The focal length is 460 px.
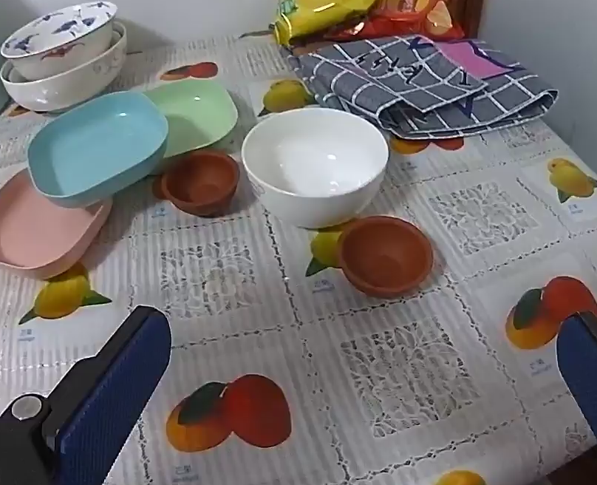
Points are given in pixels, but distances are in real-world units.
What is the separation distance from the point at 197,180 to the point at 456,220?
241 mm

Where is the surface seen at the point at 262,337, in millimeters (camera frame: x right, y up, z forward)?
(-26, -68, 321)

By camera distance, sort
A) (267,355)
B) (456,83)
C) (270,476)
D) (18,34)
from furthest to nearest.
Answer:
(18,34)
(456,83)
(267,355)
(270,476)

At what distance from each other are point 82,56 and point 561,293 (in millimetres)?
587

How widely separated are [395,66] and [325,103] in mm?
105

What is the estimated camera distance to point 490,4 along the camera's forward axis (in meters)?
0.68

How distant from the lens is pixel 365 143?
0.39m

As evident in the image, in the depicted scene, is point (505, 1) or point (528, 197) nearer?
point (528, 197)

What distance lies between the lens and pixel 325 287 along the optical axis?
34.7 centimetres

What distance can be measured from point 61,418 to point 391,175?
39.7 cm

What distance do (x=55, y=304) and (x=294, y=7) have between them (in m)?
0.49

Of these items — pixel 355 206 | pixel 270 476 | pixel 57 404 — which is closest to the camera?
pixel 57 404

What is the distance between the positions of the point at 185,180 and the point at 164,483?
0.877ft

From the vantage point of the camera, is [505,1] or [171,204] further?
[505,1]

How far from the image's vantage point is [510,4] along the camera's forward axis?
2.058 ft

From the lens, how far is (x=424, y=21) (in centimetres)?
56.0

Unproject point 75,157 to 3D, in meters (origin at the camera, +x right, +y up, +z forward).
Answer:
(-0.229, 0.078, 0.420)

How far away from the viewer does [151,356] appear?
0.10m

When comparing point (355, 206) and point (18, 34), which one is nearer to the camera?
point (355, 206)

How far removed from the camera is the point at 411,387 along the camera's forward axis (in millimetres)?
288

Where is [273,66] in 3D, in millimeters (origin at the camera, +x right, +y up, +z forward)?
(-39, 239, 594)

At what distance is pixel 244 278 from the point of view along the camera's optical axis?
354mm

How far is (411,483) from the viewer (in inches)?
9.67
